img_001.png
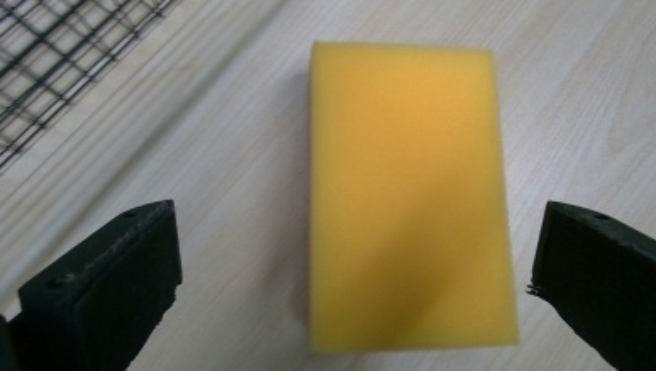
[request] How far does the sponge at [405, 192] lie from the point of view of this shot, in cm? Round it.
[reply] 13
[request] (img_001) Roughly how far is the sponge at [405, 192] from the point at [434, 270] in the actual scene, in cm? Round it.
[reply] 3
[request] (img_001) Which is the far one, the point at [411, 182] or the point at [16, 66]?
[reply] point at [16, 66]
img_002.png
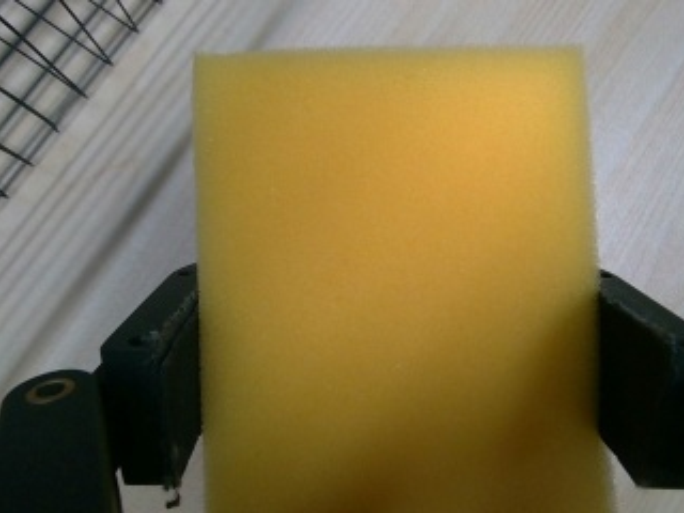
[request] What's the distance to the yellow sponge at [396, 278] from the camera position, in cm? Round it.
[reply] 8
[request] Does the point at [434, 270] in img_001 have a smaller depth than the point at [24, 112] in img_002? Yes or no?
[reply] Yes
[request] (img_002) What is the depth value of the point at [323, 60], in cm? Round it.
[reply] 8
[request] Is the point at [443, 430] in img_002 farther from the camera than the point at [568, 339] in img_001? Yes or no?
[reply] No
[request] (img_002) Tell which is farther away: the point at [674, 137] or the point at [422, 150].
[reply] point at [674, 137]
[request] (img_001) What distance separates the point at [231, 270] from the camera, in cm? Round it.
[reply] 15
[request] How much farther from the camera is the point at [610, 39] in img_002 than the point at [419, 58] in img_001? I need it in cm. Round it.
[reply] 3
